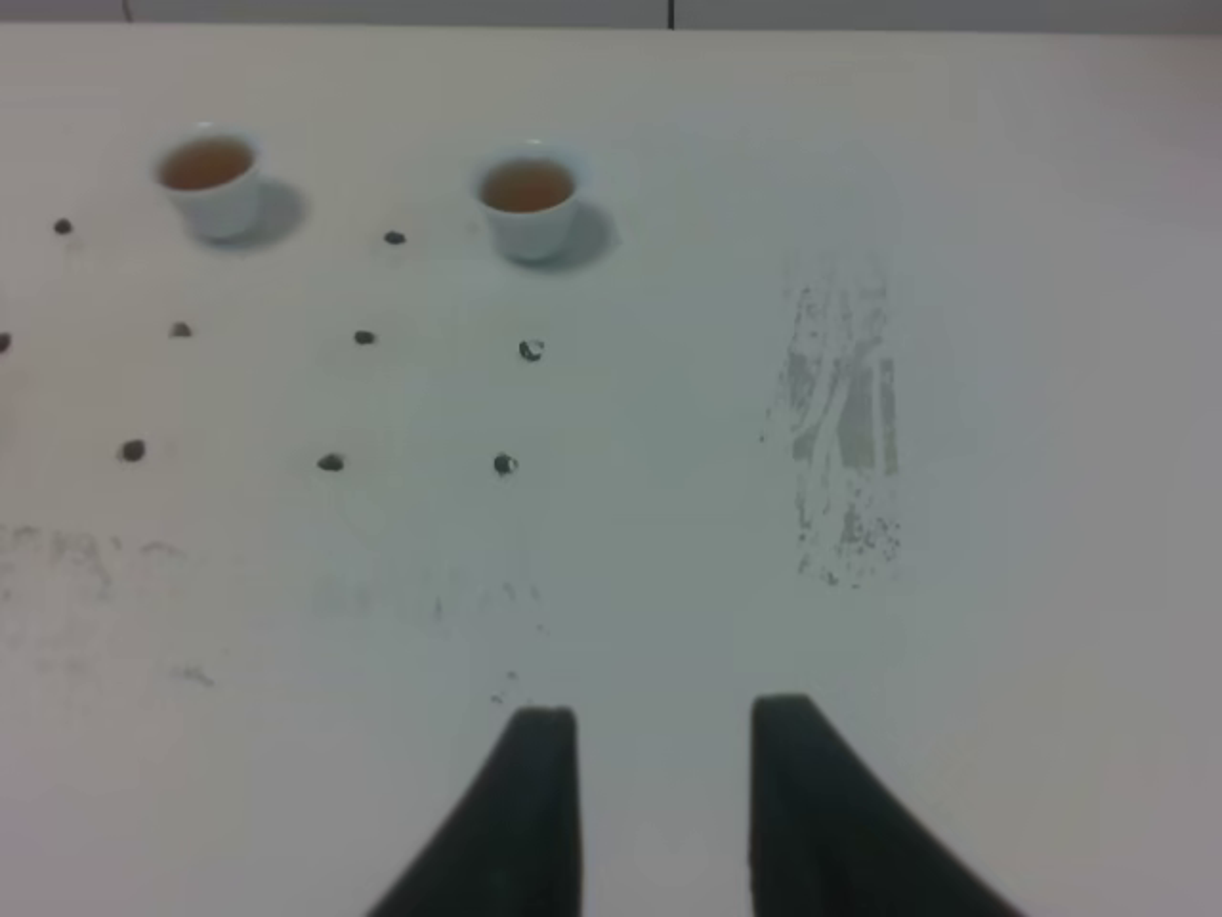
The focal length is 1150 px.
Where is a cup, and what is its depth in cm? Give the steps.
Pixel: (205, 172)
Opposite edges: (178, 209), (259, 152)
Apparent size = √((259 − 178)² + (209 − 152)²) = 99 px
Real size ≈ 4.9 cm
Depth = focal length × real size / apparent size = 1150 × 4.9 / 99 = 56.9 cm
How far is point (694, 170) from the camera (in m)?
0.610
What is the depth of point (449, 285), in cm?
55.9
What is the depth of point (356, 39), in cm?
71.8
